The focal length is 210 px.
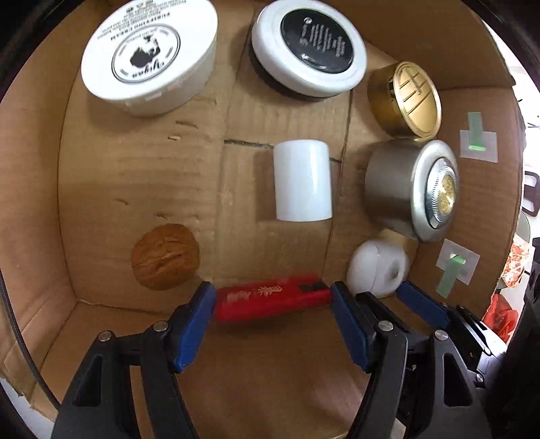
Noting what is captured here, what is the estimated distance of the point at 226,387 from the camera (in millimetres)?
85

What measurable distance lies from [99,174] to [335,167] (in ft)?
0.498

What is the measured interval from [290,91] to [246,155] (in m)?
0.051

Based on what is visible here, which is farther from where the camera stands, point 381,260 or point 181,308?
point 381,260

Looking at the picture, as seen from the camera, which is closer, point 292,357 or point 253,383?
point 253,383

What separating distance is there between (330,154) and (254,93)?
0.062 metres

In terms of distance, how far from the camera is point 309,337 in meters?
0.130

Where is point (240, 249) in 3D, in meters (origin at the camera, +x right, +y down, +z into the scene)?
(-0.019, 0.012, 0.128)

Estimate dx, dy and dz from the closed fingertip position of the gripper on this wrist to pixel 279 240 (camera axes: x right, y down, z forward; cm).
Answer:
(0.6, -2.7, 0.3)

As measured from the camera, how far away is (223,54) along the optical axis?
8.8cm

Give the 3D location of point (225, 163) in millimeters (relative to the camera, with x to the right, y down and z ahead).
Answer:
(-26, -37, 111)

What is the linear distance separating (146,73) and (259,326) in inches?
6.27

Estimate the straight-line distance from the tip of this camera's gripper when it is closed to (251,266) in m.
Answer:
0.017

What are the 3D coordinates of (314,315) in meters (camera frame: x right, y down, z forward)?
(0.035, 0.069, 0.153)

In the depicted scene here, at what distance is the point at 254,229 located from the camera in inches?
5.01

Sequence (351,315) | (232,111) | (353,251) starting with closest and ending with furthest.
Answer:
1. (351,315)
2. (232,111)
3. (353,251)

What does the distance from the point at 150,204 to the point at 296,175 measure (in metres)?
0.083

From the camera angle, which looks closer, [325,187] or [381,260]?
[325,187]

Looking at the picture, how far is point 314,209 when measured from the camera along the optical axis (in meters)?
0.107

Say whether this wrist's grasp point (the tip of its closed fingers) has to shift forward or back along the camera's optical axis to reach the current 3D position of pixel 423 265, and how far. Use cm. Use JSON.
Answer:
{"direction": "forward", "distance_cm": 4.1}

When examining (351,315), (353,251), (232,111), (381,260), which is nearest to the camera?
(351,315)

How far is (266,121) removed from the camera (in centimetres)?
11.0

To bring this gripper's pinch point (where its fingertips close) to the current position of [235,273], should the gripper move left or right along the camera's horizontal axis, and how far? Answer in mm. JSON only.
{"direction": "left", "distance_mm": 23}

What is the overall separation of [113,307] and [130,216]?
0.240ft

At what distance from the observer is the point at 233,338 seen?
0.121 meters

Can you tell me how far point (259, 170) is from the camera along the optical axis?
0.387 ft

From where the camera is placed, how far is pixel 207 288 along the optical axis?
0.352 ft
